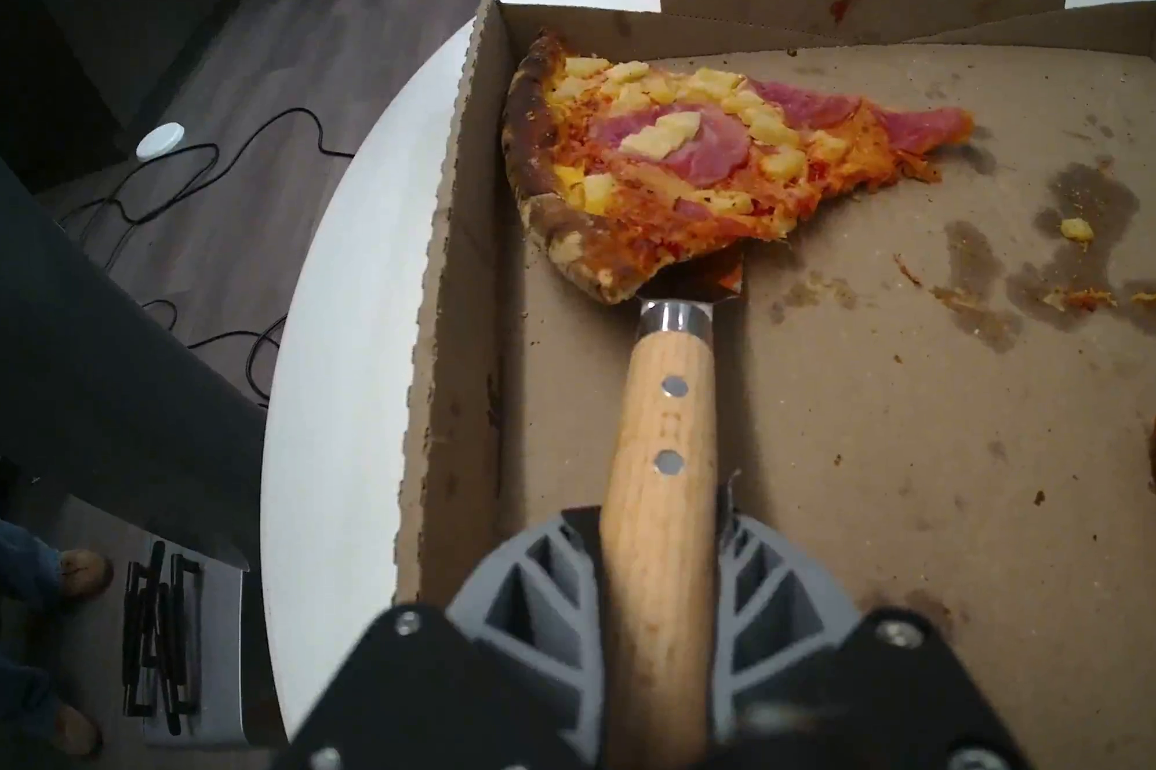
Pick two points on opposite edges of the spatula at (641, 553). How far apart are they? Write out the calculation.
Real size ~ 2.0 cm
Edges: (601, 553), (716, 555)
Size in the image = sqrt((716 - 601)**2 + (555 - 553)**2) = 115 px
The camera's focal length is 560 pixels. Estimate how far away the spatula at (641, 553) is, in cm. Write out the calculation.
Depth = focal length * real size / size in the image = 560 * 2.0 / 115 = 9.7 cm
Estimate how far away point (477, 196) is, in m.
0.206
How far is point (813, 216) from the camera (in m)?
0.226
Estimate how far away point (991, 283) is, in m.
0.205
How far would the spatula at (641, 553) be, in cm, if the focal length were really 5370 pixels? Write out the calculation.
Depth = focal length * real size / size in the image = 5370 * 2.0 / 115 = 93.4 cm
